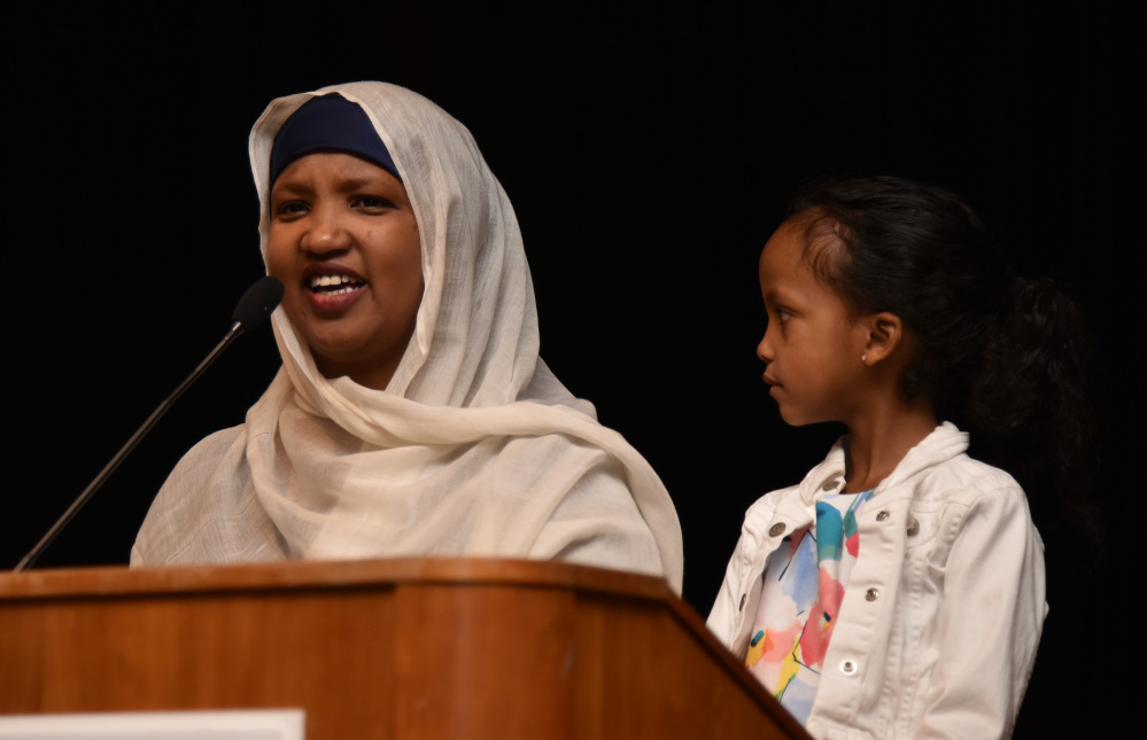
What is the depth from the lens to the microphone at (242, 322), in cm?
468.9
